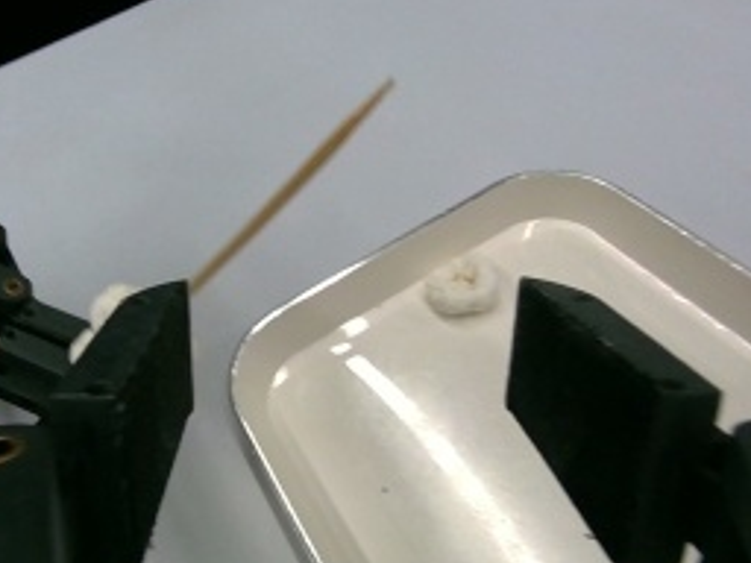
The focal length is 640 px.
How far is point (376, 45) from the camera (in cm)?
35.1
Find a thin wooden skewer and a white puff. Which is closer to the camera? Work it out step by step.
Thin wooden skewer: at (332, 145), depth ≈ 30.3 cm
White puff: at (462, 285), depth ≈ 21.7 cm
Comparison: 21.7 < 30.3
Closer to the camera: white puff
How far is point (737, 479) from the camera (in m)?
0.062
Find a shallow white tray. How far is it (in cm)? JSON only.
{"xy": [429, 514], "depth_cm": 17.9}
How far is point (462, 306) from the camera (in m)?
0.214
